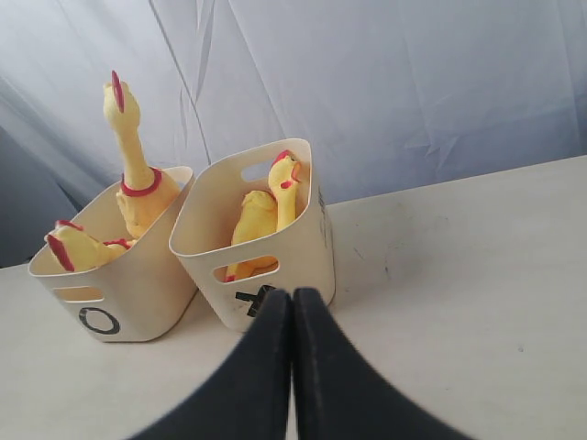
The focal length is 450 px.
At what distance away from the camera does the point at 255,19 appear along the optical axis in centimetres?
74.7

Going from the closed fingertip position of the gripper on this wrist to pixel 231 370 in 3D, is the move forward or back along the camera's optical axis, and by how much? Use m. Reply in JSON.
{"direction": "back", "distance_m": 0.042}

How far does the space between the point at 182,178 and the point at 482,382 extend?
51.5cm

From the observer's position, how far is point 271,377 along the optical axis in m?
0.08

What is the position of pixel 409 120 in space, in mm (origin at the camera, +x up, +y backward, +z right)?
(142, -796, 207)

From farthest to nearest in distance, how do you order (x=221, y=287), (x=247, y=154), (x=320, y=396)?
(x=247, y=154) > (x=221, y=287) > (x=320, y=396)

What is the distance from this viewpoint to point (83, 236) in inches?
19.18

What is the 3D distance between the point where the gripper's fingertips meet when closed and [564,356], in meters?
0.40

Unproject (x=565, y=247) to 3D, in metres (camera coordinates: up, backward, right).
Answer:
(-0.053, -0.523, 0.314)

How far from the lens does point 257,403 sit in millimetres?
68

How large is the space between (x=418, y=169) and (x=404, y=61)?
0.21 m

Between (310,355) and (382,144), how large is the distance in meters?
0.78

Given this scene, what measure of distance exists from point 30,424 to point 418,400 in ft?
1.56

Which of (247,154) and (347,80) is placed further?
(347,80)

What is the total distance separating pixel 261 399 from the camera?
6.9 cm

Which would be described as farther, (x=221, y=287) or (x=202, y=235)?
(x=202, y=235)

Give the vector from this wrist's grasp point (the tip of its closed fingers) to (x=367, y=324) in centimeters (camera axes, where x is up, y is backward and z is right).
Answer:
(-10.8, -40.3, 8.6)

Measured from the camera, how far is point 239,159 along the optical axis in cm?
70.6

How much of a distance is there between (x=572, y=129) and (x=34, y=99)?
1020 millimetres

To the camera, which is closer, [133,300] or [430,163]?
[133,300]

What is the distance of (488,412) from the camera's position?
0.40 metres

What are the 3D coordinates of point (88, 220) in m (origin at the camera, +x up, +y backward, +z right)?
(-0.031, -0.723, -0.323)

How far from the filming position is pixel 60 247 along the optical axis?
1.550 ft

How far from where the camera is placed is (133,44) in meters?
0.82

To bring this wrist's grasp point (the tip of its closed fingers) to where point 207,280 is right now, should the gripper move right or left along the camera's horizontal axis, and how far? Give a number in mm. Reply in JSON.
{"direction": "left", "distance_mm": 97}

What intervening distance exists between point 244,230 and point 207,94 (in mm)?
338

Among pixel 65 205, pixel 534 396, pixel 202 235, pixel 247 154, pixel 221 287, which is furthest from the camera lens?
pixel 65 205
